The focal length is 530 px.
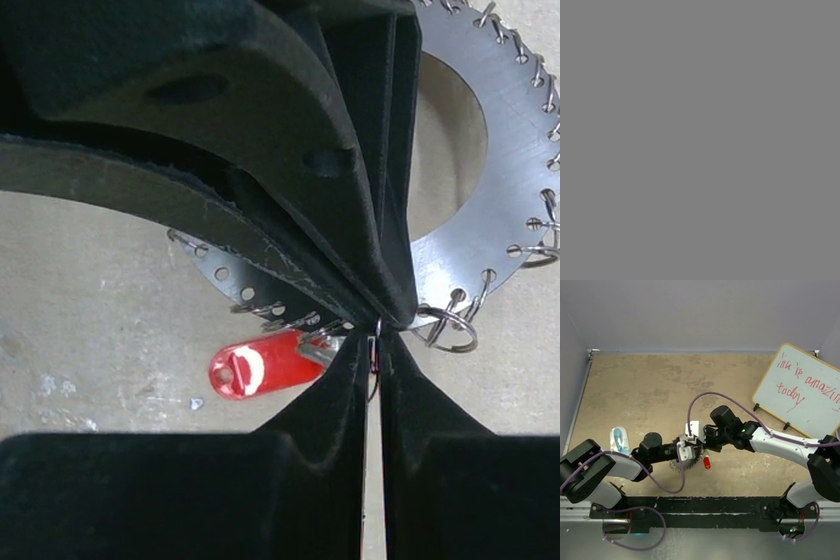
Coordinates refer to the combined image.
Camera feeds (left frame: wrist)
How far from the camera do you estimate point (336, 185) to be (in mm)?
87

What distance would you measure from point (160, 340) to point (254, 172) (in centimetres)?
15.7

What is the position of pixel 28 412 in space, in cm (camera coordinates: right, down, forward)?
(-9.9, 5.4, 23.3)

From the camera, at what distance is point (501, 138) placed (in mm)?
158

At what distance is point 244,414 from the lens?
0.227 m

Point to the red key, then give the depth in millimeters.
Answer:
(260, 365), 222 millimeters

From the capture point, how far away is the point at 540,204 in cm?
15.5

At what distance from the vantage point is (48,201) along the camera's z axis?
22.6cm

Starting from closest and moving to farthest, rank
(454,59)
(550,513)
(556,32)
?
1. (550,513)
2. (454,59)
3. (556,32)

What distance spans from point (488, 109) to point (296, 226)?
0.309 feet

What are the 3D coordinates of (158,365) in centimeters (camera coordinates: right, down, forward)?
(-4.8, 3.5, 22.8)

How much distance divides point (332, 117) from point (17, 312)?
19.9 centimetres

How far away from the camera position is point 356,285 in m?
0.121

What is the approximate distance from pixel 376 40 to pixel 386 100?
0.012m

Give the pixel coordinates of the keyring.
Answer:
(504, 170)

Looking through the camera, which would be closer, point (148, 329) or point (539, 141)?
point (539, 141)

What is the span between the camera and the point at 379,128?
11.0 cm

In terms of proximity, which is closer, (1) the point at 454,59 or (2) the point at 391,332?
(2) the point at 391,332

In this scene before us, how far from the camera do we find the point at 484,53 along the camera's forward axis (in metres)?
0.161
